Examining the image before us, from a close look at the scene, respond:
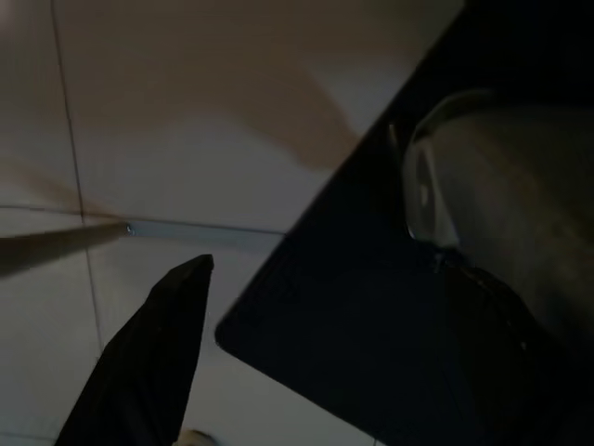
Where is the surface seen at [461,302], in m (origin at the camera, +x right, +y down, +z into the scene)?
(0.041, 0.020, 0.092)

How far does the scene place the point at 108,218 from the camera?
0.547 metres

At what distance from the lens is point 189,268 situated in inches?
3.57

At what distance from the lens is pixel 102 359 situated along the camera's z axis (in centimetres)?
6.8

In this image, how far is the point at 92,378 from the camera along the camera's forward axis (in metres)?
0.065

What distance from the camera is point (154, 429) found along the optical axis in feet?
0.226

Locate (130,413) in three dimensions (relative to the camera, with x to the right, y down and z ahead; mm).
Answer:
(-29, 33, 64)

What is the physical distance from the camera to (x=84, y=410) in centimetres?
6.0

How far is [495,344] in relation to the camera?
7.7 cm

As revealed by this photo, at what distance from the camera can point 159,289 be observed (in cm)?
8.2

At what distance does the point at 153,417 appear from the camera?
0.225ft

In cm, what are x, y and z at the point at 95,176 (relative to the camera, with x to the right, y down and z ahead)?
(-28.6, -6.7, 52.1)
